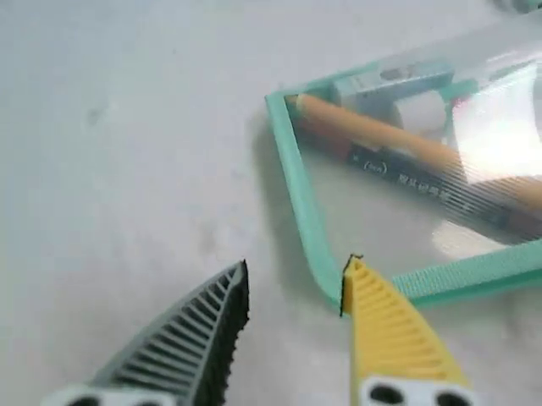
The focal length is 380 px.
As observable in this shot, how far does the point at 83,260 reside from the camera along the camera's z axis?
20.7 cm

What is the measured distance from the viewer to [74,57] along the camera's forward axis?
0.30 meters

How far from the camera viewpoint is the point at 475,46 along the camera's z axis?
0.732ft

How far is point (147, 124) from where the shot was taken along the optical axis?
24.8 cm

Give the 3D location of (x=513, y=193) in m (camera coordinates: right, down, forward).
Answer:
(0.110, -0.005, 0.174)

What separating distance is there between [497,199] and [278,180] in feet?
0.34

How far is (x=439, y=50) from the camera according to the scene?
0.745 feet

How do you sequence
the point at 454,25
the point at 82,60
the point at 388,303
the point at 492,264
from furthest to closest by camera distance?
the point at 82,60, the point at 454,25, the point at 492,264, the point at 388,303

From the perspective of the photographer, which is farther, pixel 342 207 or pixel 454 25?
pixel 454 25

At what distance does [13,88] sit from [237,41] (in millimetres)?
179

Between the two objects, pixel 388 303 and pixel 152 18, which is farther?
pixel 152 18

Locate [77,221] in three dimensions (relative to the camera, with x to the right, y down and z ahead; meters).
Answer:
(-0.111, 0.009, 0.221)

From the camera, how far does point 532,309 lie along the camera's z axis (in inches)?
5.98

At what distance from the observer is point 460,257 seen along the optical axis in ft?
0.55

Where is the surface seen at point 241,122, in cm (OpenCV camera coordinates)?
(-1.7, -5.0, 23.3)

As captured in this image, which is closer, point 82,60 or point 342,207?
point 342,207

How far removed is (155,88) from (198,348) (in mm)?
216

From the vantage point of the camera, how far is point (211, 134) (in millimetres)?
234

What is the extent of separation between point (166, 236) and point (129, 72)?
142mm

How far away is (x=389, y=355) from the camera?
0.287 ft

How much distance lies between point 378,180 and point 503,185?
0.181 ft

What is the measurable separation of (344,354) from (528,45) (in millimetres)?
199

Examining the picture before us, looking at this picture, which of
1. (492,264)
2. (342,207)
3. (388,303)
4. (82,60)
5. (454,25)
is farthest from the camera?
(82,60)
